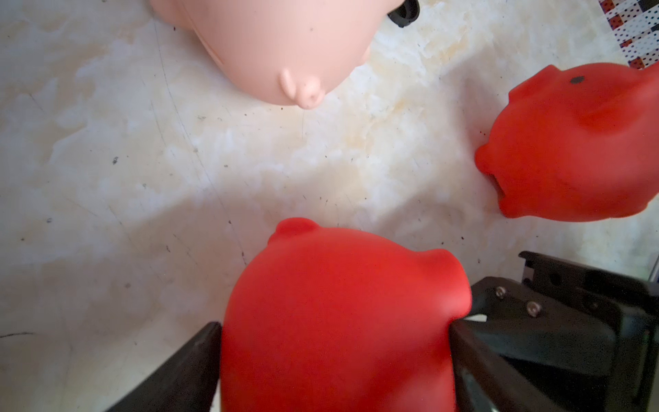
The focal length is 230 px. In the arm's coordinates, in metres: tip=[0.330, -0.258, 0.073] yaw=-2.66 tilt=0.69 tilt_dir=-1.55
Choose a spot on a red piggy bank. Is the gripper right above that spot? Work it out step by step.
Red piggy bank: pixel (344, 305)
Where the gripper would land: (332, 334)
Error right in the image ≈ -0.003 m
Error up in the image ≈ 0.015 m
Image right, in the arm's axes = (cos(yaw), sin(yaw)) = (cos(-2.66), sin(-2.66)) = (-0.886, -0.463)
Image up, in the arm's axes = (-sin(yaw), cos(yaw)) = (0.463, -0.886)
Move = error right × image right + error up × image up = -0.003 × (-0.886, -0.463) + 0.015 × (0.463, -0.886) = (0.010, -0.012) m
Target = tip + move = (0.330, -0.258) + (0.010, -0.012) = (0.340, -0.270) m
Length of the move = √(0.010² + (-0.012)²) = 0.016 m
Lined up (within 0.02 m)? 0.016 < 0.02, so yes
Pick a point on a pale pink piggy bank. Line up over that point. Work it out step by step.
Pale pink piggy bank: pixel (287, 47)
Where the gripper would land: (332, 334)
Error right in the image ≈ -0.021 m
Error up in the image ≈ 0.113 m
Image right, in the arm's axes = (cos(yaw), sin(yaw)) = (cos(-2.66), sin(-2.66)) = (-0.886, -0.463)
Image up, in the arm's axes = (-sin(yaw), cos(yaw)) = (0.463, -0.886)
Move = error right × image right + error up × image up = -0.021 × (-0.886, -0.463) + 0.113 × (0.463, -0.886) = (0.071, -0.090) m
Target = tip + move = (0.330, -0.258) + (0.071, -0.090) = (0.401, -0.348) m
Length of the move = √(0.071² + (-0.090)²) = 0.115 m
Lined up to begin with (within 0.02 m)? 0.115 ≥ 0.02, so no
